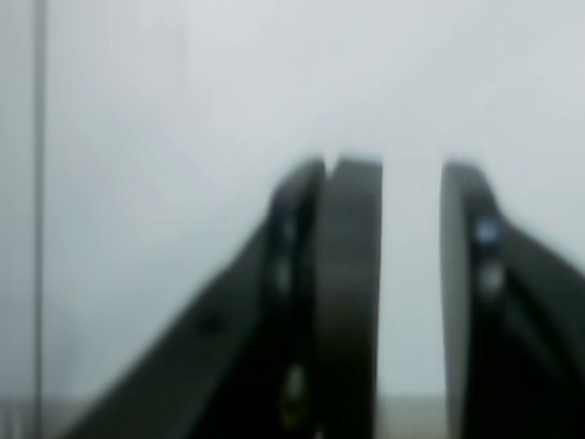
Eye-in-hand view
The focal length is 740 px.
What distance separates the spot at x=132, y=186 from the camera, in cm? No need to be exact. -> 22 centimeters
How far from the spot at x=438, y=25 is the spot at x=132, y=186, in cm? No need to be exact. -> 10 centimeters
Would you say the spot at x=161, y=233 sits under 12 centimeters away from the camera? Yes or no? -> no
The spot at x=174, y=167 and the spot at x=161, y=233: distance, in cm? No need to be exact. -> 2 centimeters
